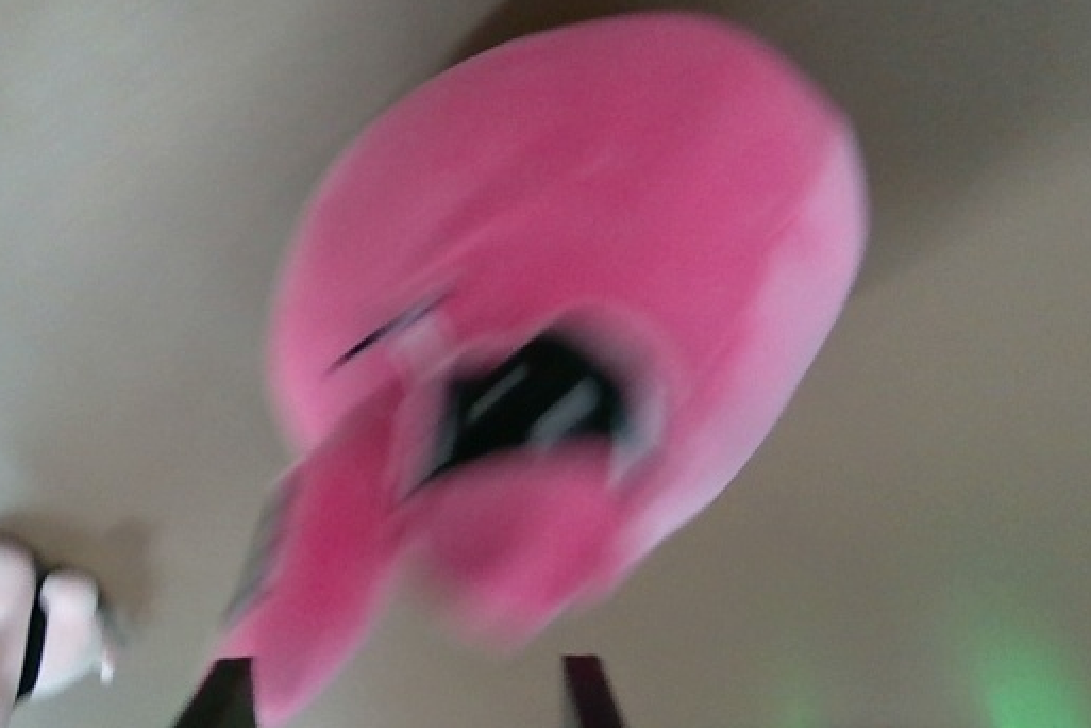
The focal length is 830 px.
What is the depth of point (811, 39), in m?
0.248
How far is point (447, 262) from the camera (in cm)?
19.2
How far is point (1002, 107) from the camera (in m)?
0.251
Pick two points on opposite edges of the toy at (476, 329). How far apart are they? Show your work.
Physical size ~ 13.3 cm
Edge pixels: (335, 166), (660, 542)
Apparent size = sqrt((660 - 335)**2 + (542 - 166)**2) = 497 px
